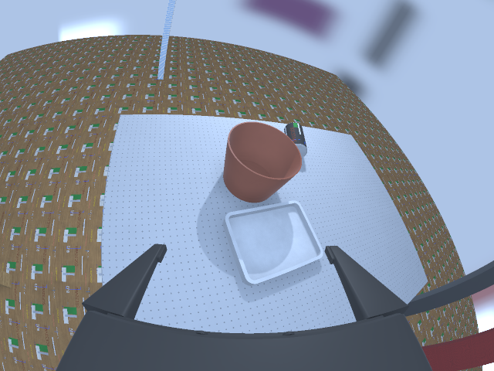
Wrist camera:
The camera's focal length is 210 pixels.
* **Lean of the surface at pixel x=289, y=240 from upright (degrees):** 90
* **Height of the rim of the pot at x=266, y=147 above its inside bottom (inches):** 5
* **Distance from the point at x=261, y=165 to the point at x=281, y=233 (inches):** 8
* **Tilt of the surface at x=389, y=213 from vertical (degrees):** 90
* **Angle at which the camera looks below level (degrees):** 50
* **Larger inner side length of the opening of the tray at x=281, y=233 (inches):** 8
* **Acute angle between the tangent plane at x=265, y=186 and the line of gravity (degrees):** 9
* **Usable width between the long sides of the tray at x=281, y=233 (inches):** 6
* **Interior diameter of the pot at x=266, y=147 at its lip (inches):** 7
